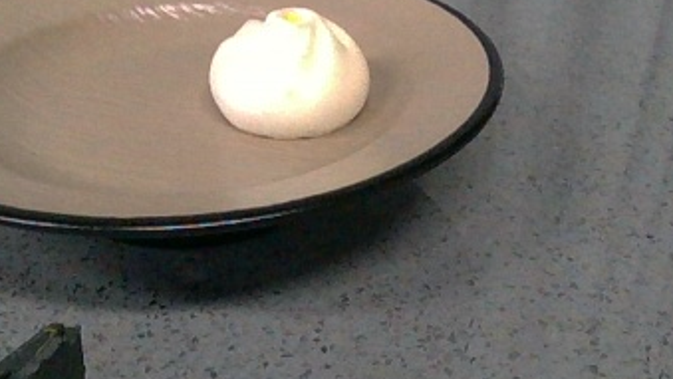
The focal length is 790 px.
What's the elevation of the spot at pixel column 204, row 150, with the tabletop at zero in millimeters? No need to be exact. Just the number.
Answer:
18
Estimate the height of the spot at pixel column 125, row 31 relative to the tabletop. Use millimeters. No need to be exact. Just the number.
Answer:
33
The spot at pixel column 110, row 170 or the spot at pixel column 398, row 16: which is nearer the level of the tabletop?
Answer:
spot at pixel column 110, row 170
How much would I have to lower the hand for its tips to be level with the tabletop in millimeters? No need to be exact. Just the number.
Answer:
84
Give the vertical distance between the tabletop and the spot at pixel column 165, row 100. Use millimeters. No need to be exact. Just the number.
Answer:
21
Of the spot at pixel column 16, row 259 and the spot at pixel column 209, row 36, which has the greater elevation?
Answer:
spot at pixel column 209, row 36
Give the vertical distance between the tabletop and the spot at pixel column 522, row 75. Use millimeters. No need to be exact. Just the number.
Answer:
0
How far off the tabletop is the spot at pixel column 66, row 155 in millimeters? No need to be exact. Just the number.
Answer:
21
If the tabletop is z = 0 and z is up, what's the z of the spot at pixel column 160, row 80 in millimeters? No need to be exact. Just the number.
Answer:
22
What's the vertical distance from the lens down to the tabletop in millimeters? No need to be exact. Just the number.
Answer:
154
